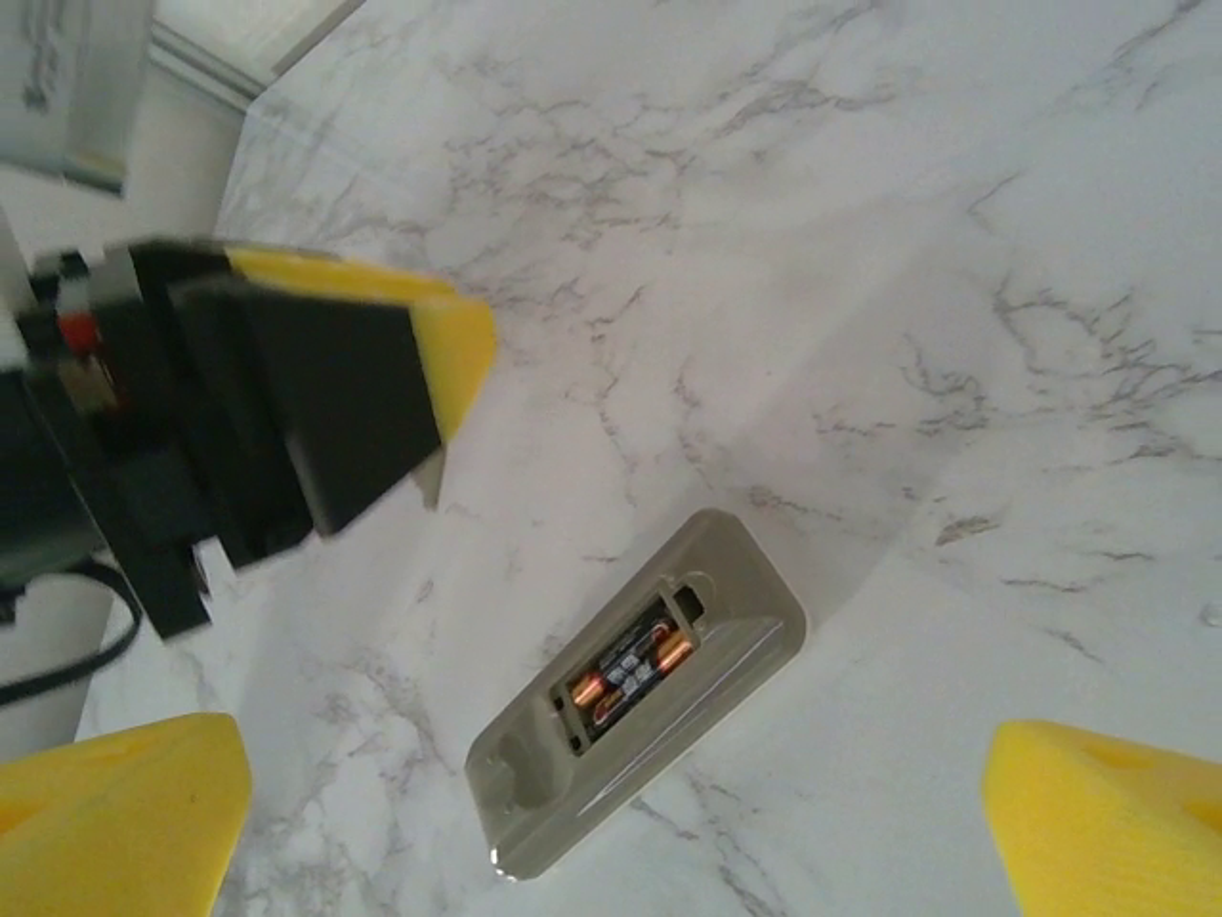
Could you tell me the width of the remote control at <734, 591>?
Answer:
Approx. 4.9 cm.
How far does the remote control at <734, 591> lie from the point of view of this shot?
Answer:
Approx. 19.8 cm.
